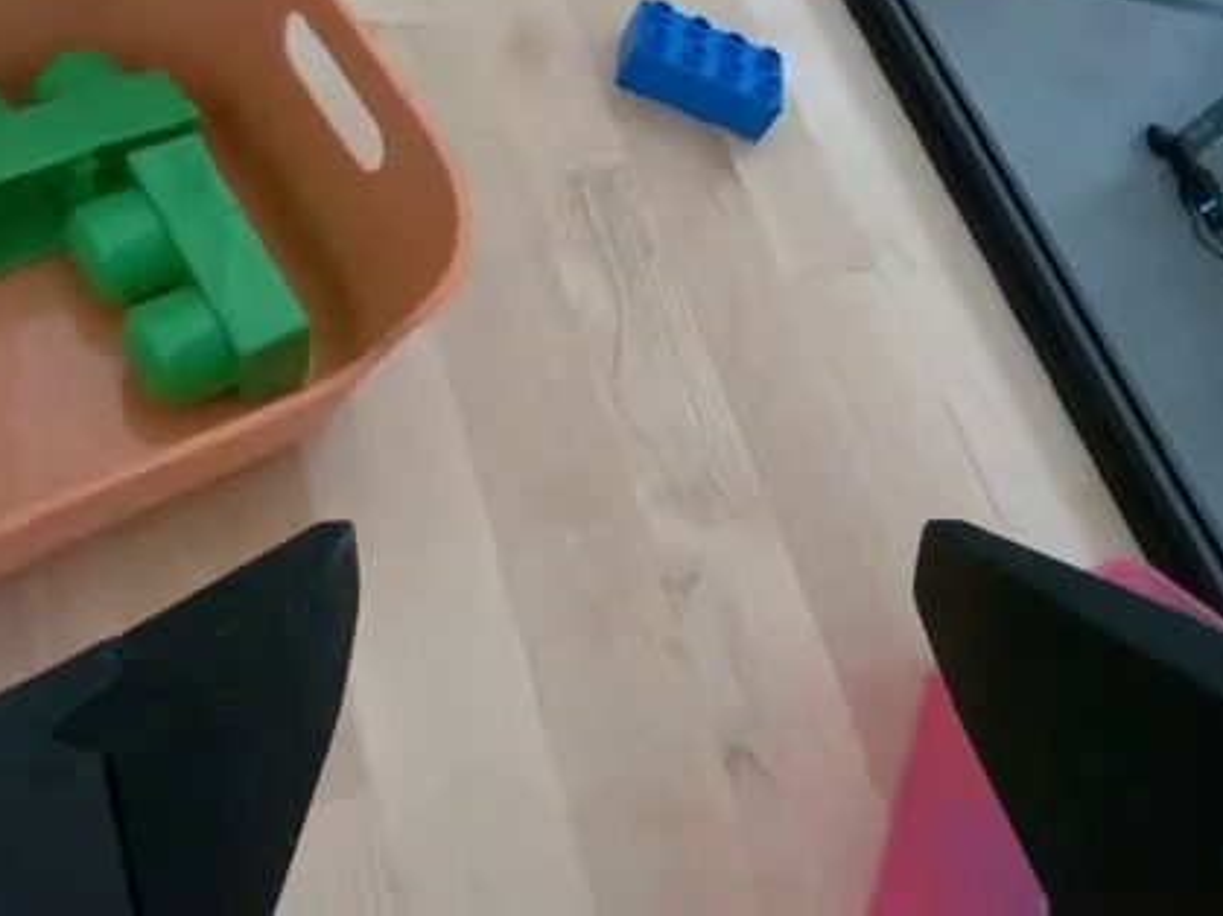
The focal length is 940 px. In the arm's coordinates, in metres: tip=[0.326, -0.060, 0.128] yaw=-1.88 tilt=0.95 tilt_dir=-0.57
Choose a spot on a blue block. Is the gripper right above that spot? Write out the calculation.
Blue block: at (696, 68)
Going straight down, the gripper lands at: (394, 759)
Error right in the image ≈ 0.088 m
Error up in the image ≈ 0.247 m
Image right, in the arm's axes = (cos(yaw), sin(yaw)) = (cos(-1.88), sin(-1.88)) = (-0.304, -0.953)
Image up, in the arm's axes = (-sin(yaw), cos(yaw)) = (0.953, -0.304)
Move = error right * image right + error up * image up = 0.088 * (-0.304, -0.953) + 0.247 * (0.953, -0.304) = (0.209, -0.159) m
New position = tip + move = (0.326, -0.060) + (0.209, -0.159) = (0.535, -0.219) m
Distance to move = sqrt(0.209^2 + (-0.159)^2) = 0.263 m
Lined up (within 0.02 m)? 0.263 >= 0.02, so no
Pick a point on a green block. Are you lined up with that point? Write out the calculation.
Green block: at (170, 249)
Going straight down, the gripper lands at: (394, 759)
Error right in the image ≈ -0.071 m
Error up in the image ≈ 0.108 m
Image right, in the arm's axes = (cos(yaw), sin(yaw)) = (cos(-1.88), sin(-1.88)) = (-0.304, -0.953)
Image up, in the arm's axes = (-sin(yaw), cos(yaw)) = (0.953, -0.304)
Move = error right * image right + error up * image up = -0.071 * (-0.304, -0.953) + 0.108 * (0.953, -0.304) = (0.125, 0.035) m
New position = tip + move = (0.326, -0.060) + (0.125, 0.035) = (0.451, -0.025) m
Distance to move = sqrt(0.125^2 + 0.035^2) = 0.130 m
Lined up (within 0.02 m)? 0.130 >= 0.02, so no
